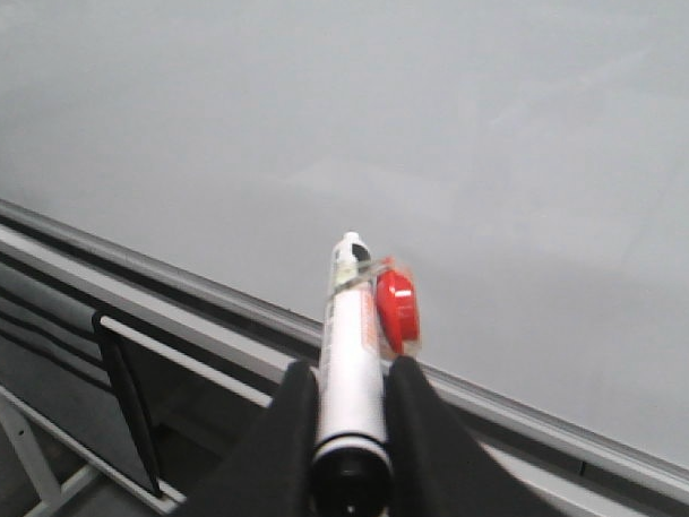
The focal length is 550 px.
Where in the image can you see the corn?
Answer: not in this picture
What is the depth value of the marker?
Answer: 4.6 inches
What distance separates point (325, 156) from the camera?
Answer: 11.5 inches
Give a pixel on the dark upright bar, and its distance along the optical axis in inches.
Answer: (129, 399), 24.9 inches
